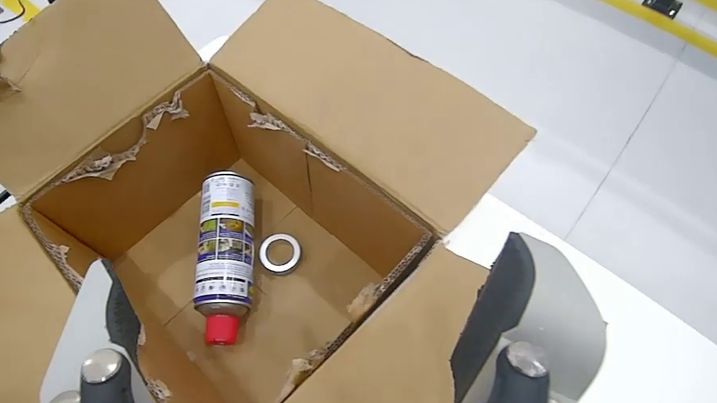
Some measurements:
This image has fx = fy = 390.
So how far away from us is the spray can at (224, 239) in this picture? No need to be exact.
42 centimeters.

So how far away from us is the cardboard box at (340, 191) in this picture? No need to be exact.
38 centimeters.

In the real world, how wide is the spray can at (224, 239)? No need to be exact.
6 centimeters.

